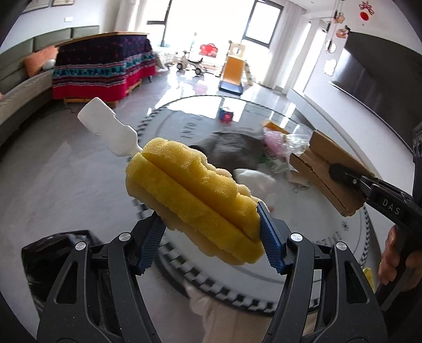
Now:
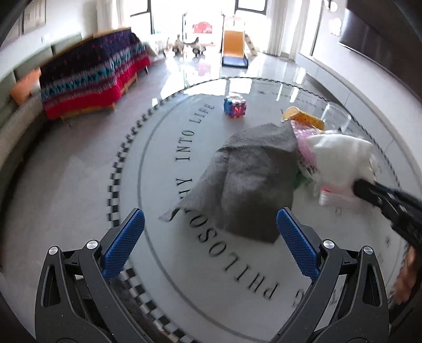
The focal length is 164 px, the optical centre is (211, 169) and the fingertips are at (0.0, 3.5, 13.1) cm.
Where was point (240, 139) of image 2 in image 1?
[227, 130]
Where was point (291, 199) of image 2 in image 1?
[256, 166]
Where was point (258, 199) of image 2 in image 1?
[236, 158]
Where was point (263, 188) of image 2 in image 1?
[239, 153]
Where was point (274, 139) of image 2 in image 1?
[249, 133]
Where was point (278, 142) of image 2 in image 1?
[251, 134]
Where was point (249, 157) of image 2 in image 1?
[232, 138]
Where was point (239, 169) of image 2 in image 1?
[225, 143]
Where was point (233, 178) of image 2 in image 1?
[220, 146]
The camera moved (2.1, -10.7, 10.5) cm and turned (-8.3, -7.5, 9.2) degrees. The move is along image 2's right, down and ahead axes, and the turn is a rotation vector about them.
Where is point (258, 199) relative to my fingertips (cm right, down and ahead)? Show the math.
Match in image 1: (236, 158)
Lens distortion: small
Without the rotation = (236, 158) rotated by (8.3, 7.5, -9.2) degrees = (255, 127)
Disparity in y = 127 - 199 = -72 px
Pixels from centre = 127 - 169 = -42 px
Depth = (focal length * move down - pixels from centre * move ahead) / disparity = (164 * (-10.7) - (-42) * 10.5) / (-72) = (-1754.8 - (-441)) / (-72) = -1313.8 / (-72) = 18.2 cm
Right of the camera ~ 5.4 cm
Down from the camera ~ 3.5 cm
From the fingertips = (right, down, depth) - fingertips = (5.4, 3.5, 18.2) - (0.0, 3.5, 13.1) = (5.4, 0.0, 5.1) cm
Is that point where the fingertips would close? no
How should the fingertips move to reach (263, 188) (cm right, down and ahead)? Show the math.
Match in image 1: (239, 153)
Lens distortion: small
Without the rotation = (239, 153) rotated by (8.3, 7.5, -9.2) degrees = (258, 121)
Disparity in y = 121 - 188 = -67 px
Pixels from centre = 121 - 169 = -48 px
Depth = (focal length * move down - pixels from centre * move ahead) / disparity = (164 * (-10.7) - (-48) * 10.5) / (-67) = (-1754.8 - (-504)) / (-67) = -1250.8 / (-67) = 18.7 cm
Right of the camera ~ 6.2 cm
Down from the camera ~ 2.3 cm
From the fingertips = (right, down, depth) - fingertips = (6.2, 2.3, 18.7) - (0.0, 3.5, 13.1) = (6.2, -1.2, 5.6) cm
Is that point where the fingertips would close? no
